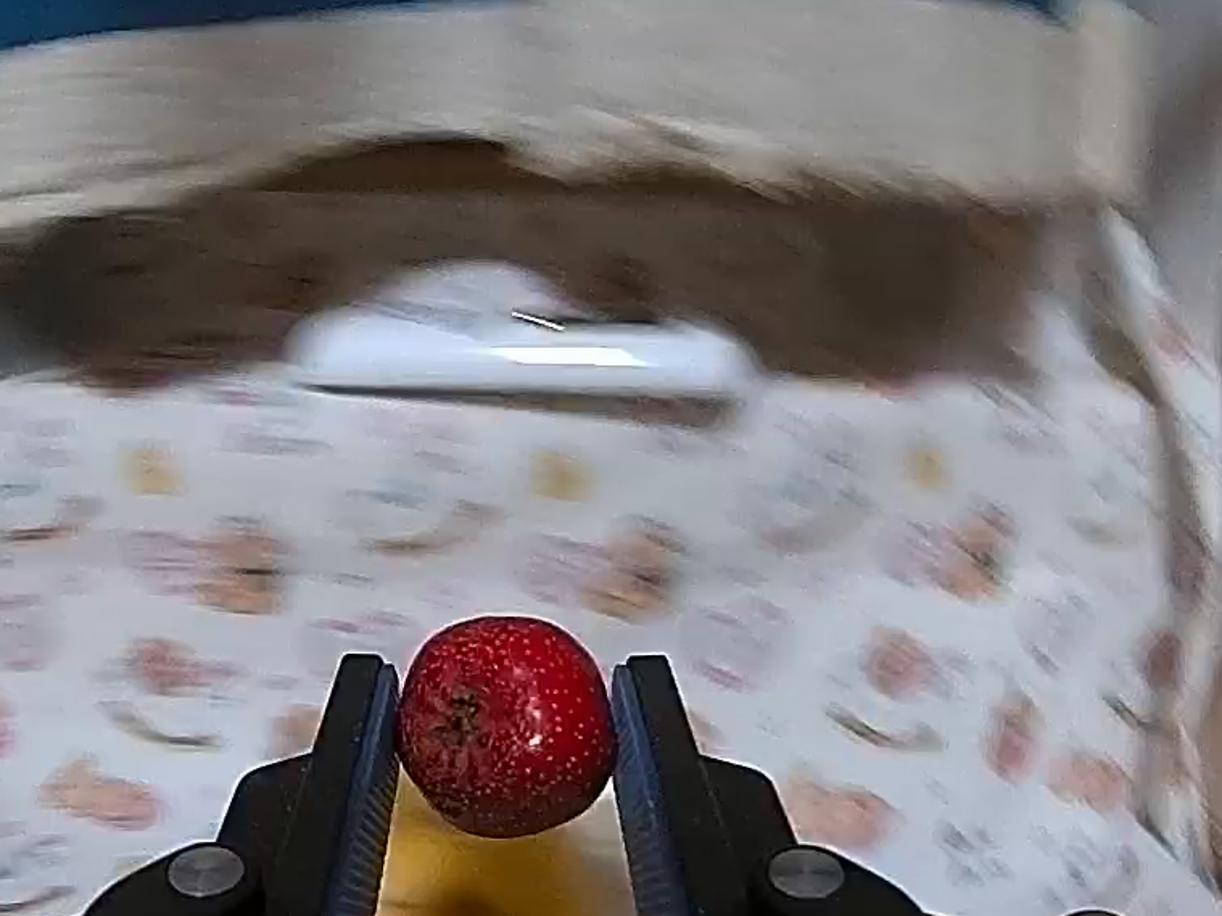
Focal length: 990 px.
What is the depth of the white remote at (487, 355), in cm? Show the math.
Real size ≈ 14.1 cm
Edge pixels: (297, 347), (752, 367)
Size in the image = √((752 − 297)² + (367 − 347)²) = 455 px
Depth = focal length × real size / size in the image = 990 × 14.1 / 455 = 30.7 cm
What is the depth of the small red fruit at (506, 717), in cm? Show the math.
Real size ≈ 2.7 cm
Edge pixels: (506, 615), (506, 837)
Size in the image = 837 − 615 = 222 px
Depth = focal length × real size / size in the image = 990 × 2.7 / 222 = 12.0 cm
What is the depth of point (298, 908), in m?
0.076
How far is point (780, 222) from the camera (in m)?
0.418
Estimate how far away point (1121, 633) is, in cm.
33.3
